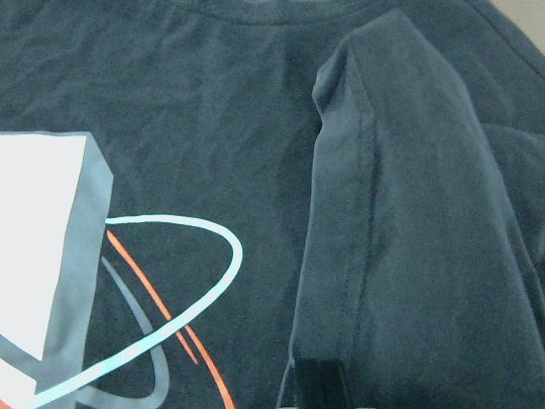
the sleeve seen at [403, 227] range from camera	6.7 inches.
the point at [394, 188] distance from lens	6.8 inches.
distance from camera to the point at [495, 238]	6.3 inches.
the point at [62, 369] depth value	6.3 inches.
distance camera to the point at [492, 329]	6.0 inches.
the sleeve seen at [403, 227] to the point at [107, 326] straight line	4.4 inches.
